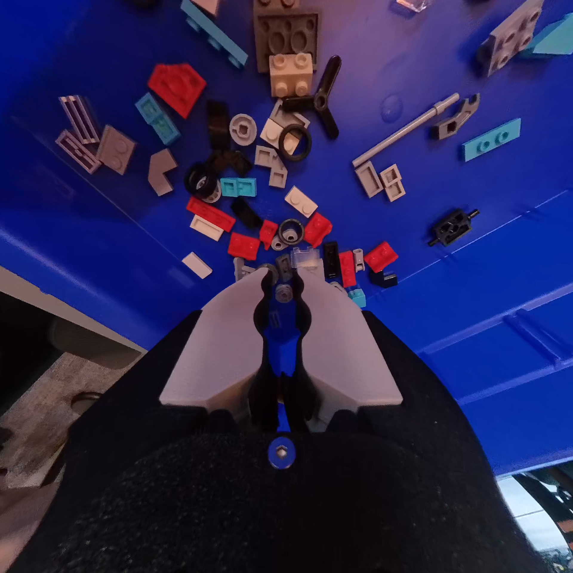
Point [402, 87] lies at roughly 101mm from the camera.
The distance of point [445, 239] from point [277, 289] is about 103mm.
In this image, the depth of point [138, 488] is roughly 45mm.
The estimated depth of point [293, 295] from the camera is 129mm.
